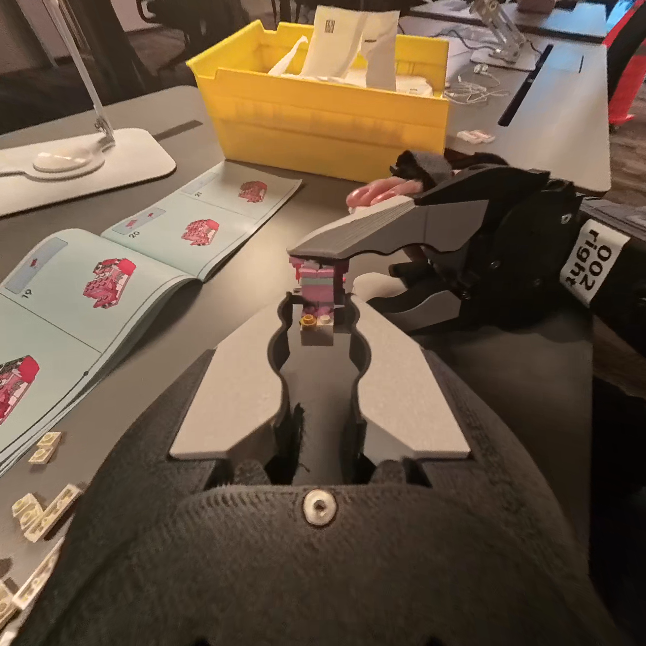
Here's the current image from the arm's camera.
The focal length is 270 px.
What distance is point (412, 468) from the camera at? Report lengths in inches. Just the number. 2.5
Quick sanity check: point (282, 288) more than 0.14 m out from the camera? Yes.
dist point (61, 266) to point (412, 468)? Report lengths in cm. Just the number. 29.0
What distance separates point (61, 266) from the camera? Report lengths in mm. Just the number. 218
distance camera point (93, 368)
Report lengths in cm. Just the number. 18.6
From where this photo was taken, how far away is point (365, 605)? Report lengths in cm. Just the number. 4.0
